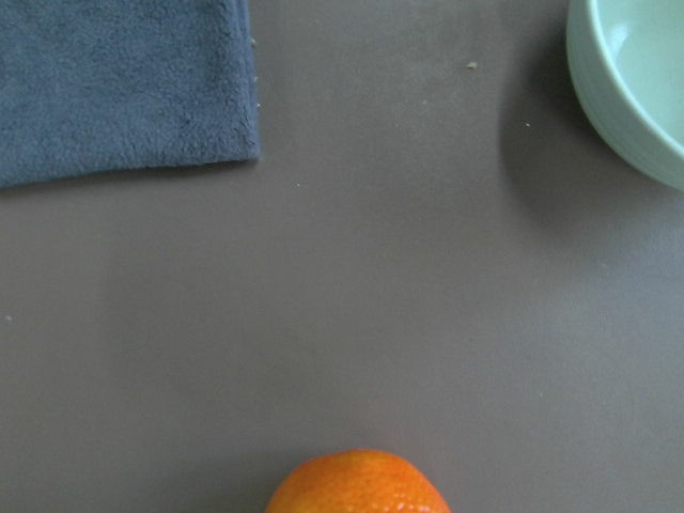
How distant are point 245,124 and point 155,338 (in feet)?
0.31

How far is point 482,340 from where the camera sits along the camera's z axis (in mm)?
206

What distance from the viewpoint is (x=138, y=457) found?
0.20 meters

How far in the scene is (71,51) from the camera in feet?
0.67

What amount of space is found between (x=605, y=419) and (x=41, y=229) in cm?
24.7

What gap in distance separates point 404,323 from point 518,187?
0.08 metres

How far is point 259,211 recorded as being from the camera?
0.686ft

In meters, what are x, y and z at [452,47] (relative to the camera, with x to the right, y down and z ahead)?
(0.048, -0.092, 0.219)

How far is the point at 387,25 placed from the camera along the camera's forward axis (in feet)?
0.72

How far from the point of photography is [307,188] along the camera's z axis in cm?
21.1

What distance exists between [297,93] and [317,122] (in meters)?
0.02

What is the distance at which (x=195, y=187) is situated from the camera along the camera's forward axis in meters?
0.21

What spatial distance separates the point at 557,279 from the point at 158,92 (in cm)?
18.3

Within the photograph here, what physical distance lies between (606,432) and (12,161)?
0.869 ft

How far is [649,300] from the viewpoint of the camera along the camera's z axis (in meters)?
0.21

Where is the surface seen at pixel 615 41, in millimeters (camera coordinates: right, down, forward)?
(117, -92, 212)

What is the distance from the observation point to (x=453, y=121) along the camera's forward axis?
0.708 ft

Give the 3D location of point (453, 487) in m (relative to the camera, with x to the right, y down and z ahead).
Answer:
(0.045, 0.094, 0.200)
